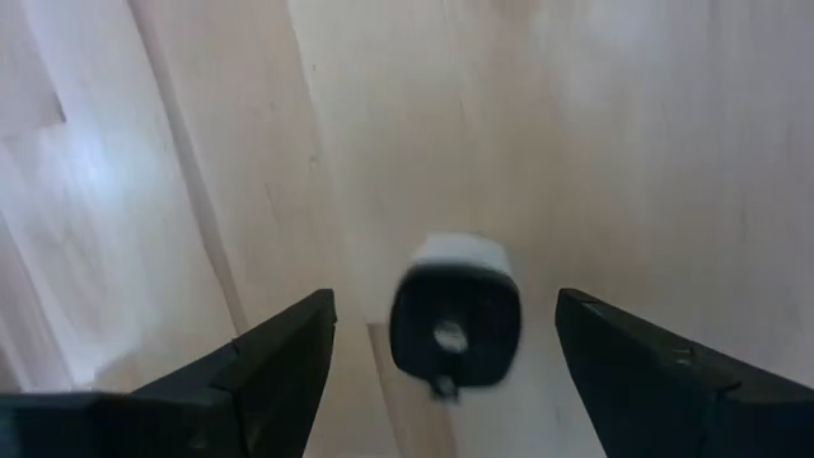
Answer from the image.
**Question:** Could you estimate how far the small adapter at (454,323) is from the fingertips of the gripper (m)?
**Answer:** 0.015

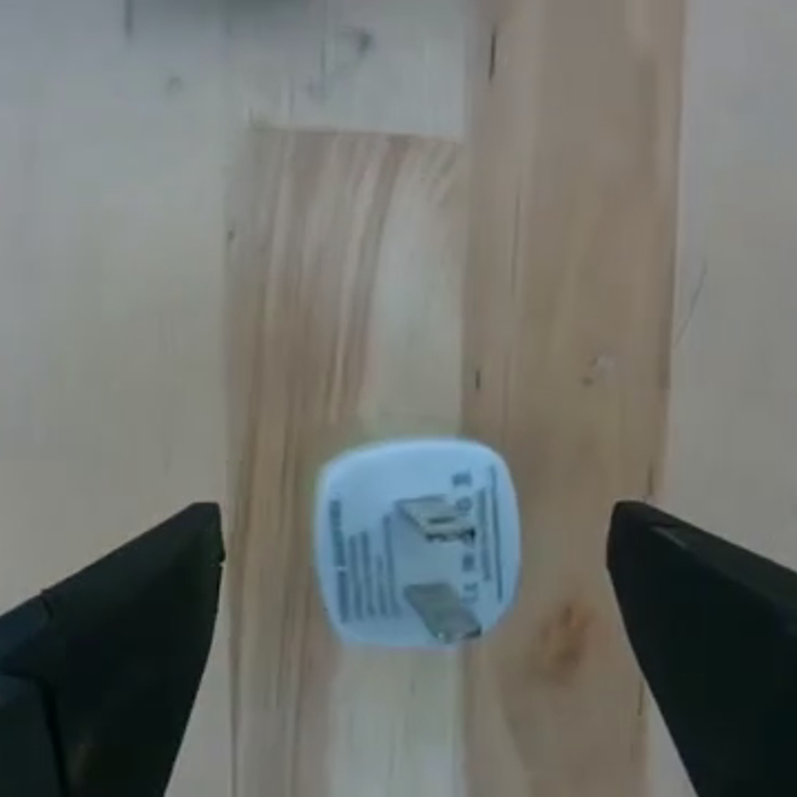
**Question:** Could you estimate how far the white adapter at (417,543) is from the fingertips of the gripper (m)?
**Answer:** 0.006

